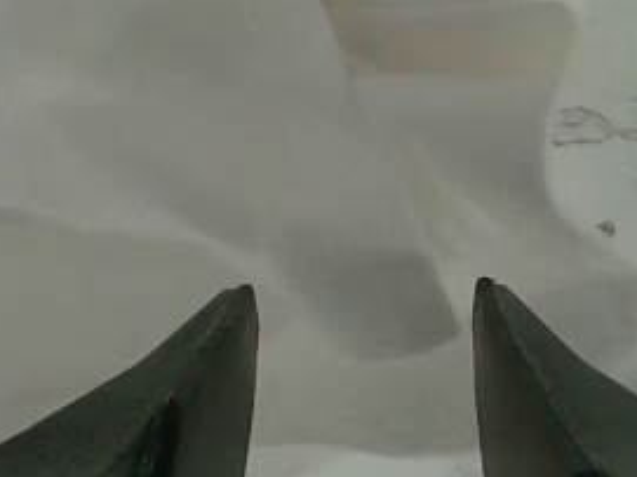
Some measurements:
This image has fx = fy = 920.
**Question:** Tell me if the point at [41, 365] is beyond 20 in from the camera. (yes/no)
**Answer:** no

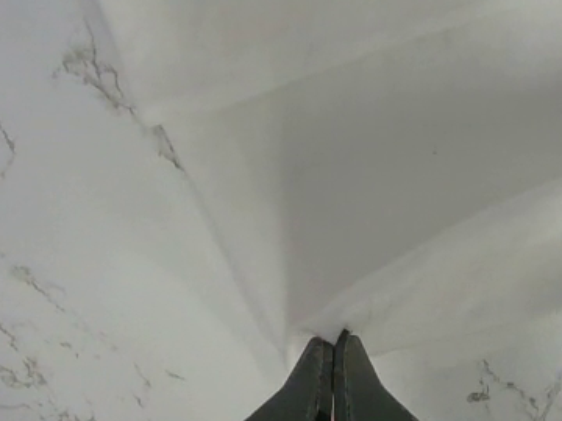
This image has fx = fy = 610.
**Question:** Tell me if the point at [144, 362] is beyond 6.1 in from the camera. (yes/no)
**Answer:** yes

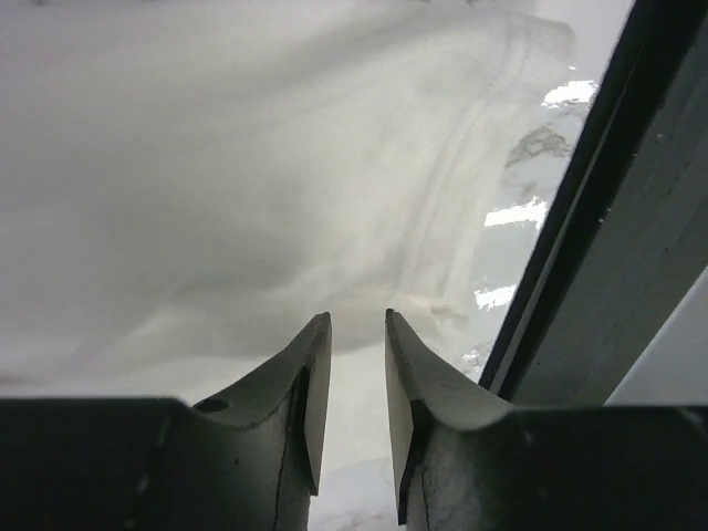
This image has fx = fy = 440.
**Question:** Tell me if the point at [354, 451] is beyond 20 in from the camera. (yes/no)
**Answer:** no

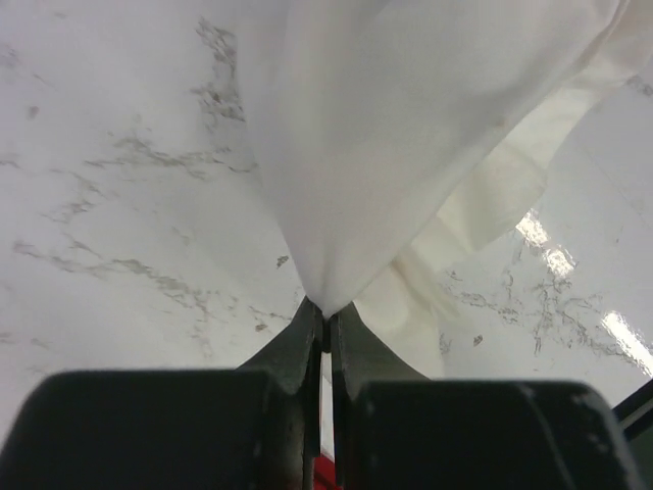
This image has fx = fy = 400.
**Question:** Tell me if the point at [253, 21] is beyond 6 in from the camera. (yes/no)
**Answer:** yes

